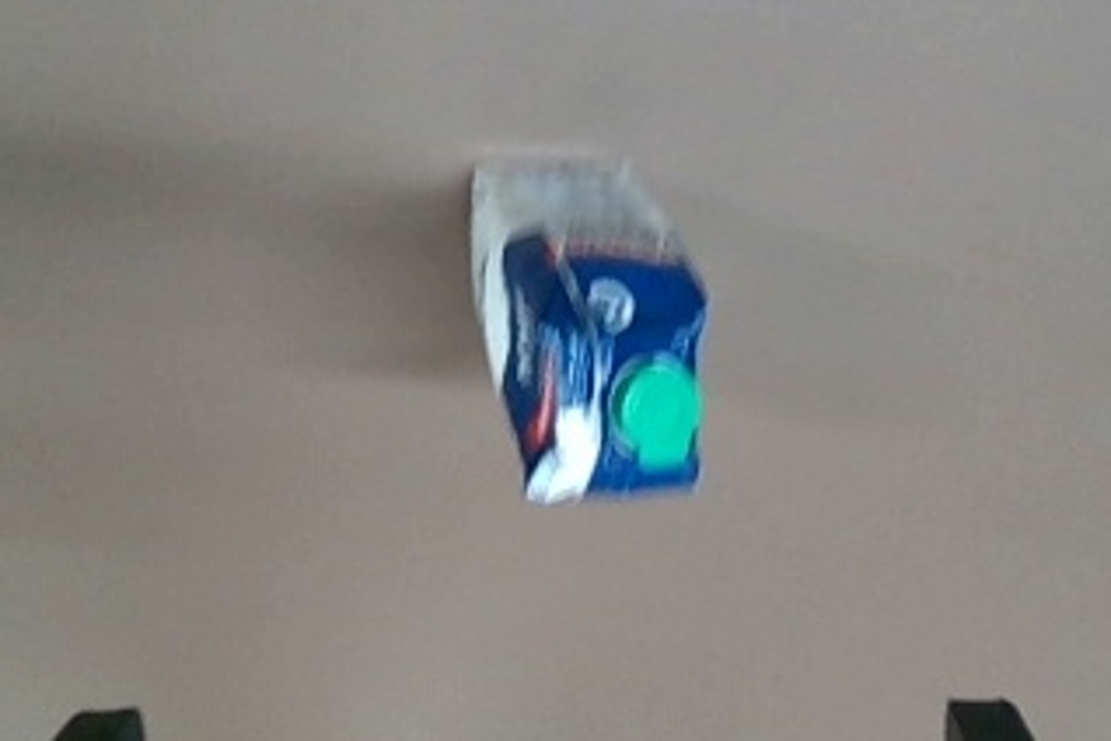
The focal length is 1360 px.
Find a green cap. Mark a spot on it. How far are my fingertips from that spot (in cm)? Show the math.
Where the fingertips would meet: pixel (547, 725), depth: about 16.4 cm
Green cap: pixel (655, 393), depth: about 47.1 cm
Ahead = object depth - fingertip depth = 47.1 - 16.4 = 30.7 cm
Right of the fingertips: about 1.7 cm
Down from the fingertips: about -0.4 cm
Distance = sqrt(ahead^2 + right^2 + down^2) = sqrt(30.7^2 + 1.7^2 + (-0.4)^2) = 30.7 cm
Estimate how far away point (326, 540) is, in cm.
67.7
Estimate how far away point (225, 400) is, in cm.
64.7
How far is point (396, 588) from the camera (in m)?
0.69
